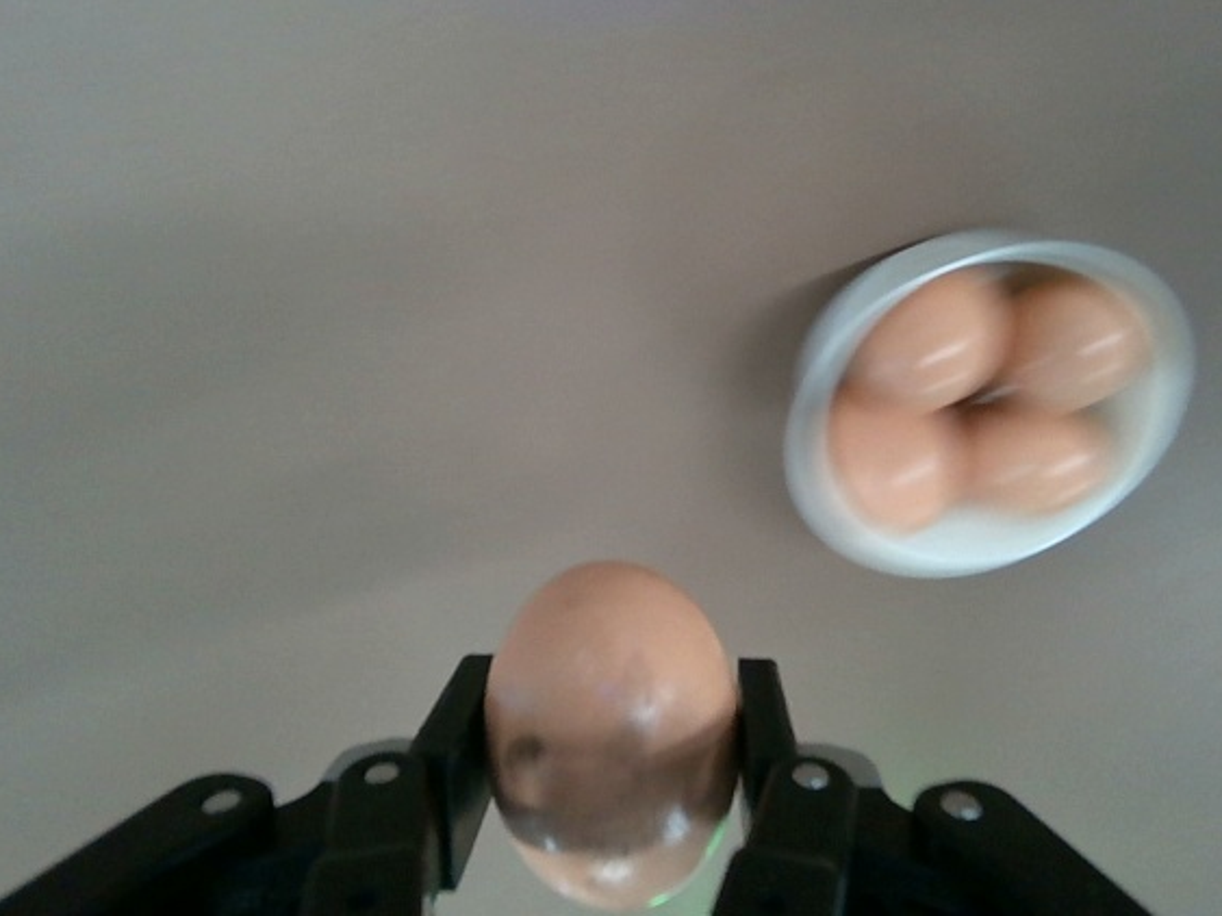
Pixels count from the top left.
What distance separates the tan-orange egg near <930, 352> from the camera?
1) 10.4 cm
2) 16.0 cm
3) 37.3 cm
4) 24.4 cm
4
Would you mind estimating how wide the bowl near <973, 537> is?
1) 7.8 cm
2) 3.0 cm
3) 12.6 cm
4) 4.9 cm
3
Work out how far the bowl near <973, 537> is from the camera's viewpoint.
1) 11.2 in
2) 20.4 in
1
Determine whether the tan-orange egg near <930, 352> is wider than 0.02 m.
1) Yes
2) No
1
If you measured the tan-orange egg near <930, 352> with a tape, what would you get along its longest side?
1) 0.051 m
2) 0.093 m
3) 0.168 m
1
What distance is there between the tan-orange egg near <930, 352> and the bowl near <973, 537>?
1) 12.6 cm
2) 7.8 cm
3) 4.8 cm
2
